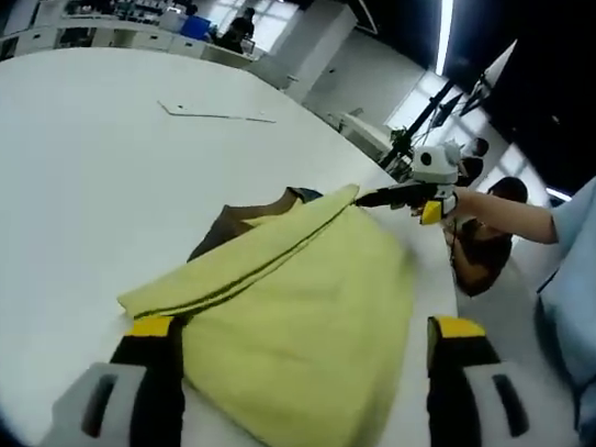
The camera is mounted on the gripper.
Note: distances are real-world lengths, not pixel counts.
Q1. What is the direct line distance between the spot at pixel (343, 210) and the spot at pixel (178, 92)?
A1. The actual distance between the spot at pixel (343, 210) and the spot at pixel (178, 92) is close to 39 centimeters.

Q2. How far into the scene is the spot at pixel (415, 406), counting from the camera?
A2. Measured from the camera, the spot at pixel (415, 406) is 15 centimeters away.

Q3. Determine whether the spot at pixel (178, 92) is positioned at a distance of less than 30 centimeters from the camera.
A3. no

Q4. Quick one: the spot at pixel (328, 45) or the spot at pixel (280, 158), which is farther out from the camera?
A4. Between the spot at pixel (280, 158) and the spot at pixel (328, 45), the more distant from the lens is the spot at pixel (328, 45).

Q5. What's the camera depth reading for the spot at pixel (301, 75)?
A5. The distance from the camera to the spot at pixel (301, 75) comes out to 356 centimeters.

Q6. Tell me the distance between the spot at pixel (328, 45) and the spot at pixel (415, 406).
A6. In the real scene, the spot at pixel (328, 45) and the spot at pixel (415, 406) are separated by 473 centimeters, point to point.

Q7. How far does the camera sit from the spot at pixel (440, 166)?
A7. The camera sees the spot at pixel (440, 166) at a depth of 32 centimeters.

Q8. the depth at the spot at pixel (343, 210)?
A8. Along the camera's viewing axis, the spot at pixel (343, 210) is 34 centimeters out.

